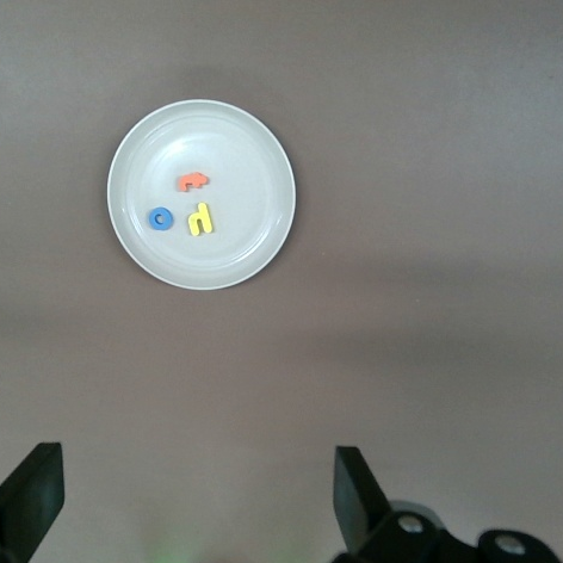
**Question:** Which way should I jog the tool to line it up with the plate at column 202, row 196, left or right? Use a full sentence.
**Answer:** To grasp the plate at column 202, row 196, the jaws have to slide left.

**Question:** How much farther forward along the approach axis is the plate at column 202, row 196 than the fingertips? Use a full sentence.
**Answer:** The forward offset of the plate at column 202, row 196 from the gripper's fingertips along the tool axis is 35.8 cm.

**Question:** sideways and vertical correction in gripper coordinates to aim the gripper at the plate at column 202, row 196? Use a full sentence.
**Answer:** To center the plate at column 202, row 196 on the tool axis, the gripper moves 2.0 cm to the left and 12.0 cm up.

